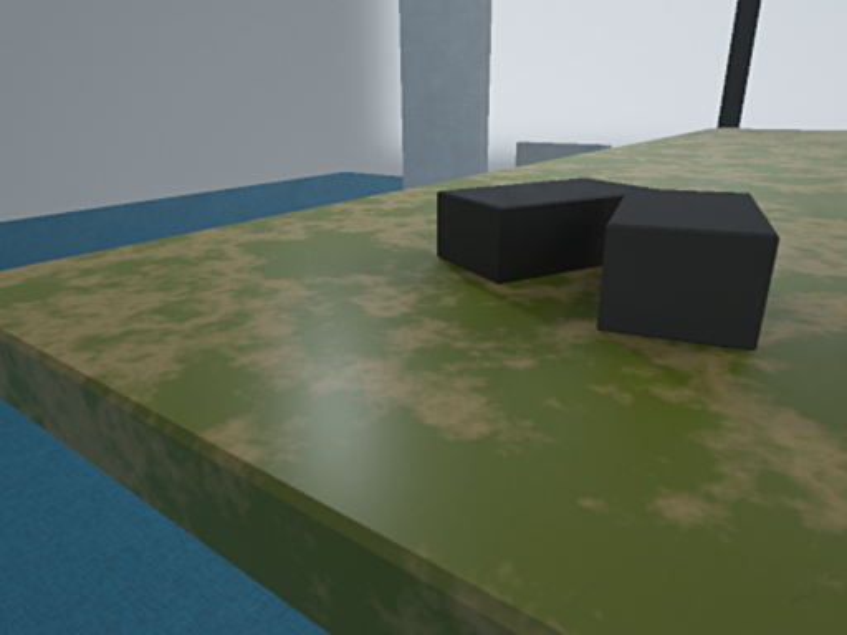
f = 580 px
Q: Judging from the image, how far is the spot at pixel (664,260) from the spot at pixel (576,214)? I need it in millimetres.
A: About 68 mm.
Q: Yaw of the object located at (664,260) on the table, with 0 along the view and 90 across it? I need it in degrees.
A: About 23 deg.
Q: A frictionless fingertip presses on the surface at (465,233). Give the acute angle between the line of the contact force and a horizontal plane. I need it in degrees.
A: About 0 deg.
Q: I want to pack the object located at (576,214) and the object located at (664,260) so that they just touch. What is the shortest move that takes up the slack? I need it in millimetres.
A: About 5 mm.
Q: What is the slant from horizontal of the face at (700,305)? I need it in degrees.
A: About 90 deg.
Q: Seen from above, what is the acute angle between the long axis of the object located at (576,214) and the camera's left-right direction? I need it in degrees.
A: About 28 deg.
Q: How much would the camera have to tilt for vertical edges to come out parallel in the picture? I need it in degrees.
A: About 21 deg.
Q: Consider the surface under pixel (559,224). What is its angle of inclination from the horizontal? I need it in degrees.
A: About 90 deg.
